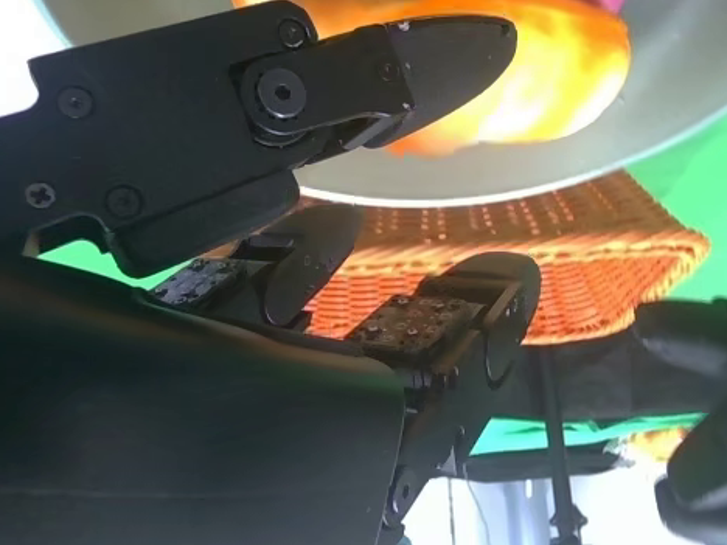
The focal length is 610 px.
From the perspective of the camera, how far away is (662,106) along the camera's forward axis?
0.665 feet

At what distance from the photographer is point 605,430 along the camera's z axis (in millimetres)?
933

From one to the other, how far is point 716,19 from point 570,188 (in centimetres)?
14.8

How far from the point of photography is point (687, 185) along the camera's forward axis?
0.412 m

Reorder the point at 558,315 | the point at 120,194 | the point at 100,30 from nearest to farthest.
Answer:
1. the point at 120,194
2. the point at 100,30
3. the point at 558,315

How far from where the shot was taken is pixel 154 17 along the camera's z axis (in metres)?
0.177

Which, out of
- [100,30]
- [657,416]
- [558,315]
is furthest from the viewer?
[657,416]

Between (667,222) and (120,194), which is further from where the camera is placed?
(667,222)

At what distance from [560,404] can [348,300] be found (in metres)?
0.534

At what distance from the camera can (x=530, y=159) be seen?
0.741 feet

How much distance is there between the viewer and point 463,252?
29.0cm

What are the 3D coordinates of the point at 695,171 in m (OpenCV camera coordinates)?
(0.229, -0.069, 0.394)

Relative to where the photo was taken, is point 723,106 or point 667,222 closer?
point 723,106

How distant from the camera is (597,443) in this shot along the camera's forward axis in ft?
3.319

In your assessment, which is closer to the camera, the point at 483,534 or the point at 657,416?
the point at 657,416

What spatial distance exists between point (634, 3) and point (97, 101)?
184mm

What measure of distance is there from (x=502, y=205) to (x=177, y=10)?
0.627 feet

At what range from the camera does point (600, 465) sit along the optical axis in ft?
3.921

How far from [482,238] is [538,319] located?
0.193 metres

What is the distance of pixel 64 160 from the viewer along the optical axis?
89 mm

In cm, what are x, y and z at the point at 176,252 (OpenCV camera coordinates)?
(-2.9, -0.3, 9.7)

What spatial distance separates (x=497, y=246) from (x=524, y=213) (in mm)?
33

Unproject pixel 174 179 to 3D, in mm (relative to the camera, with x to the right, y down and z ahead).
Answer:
(-29, -15, 97)
